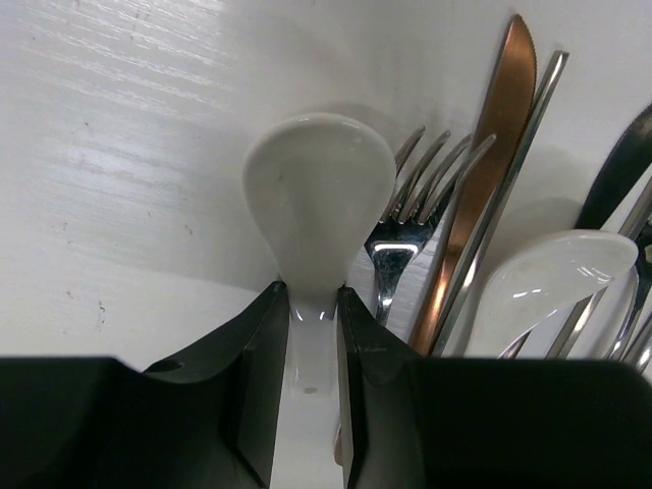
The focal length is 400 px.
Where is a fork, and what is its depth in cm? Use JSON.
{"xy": [405, 226], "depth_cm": 13.9}
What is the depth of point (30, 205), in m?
0.12
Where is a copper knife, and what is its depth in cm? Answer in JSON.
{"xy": [510, 92], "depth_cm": 11.7}
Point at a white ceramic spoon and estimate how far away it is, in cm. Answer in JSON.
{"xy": [560, 269], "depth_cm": 13.6}
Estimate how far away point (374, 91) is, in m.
0.12
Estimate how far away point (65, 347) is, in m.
0.16
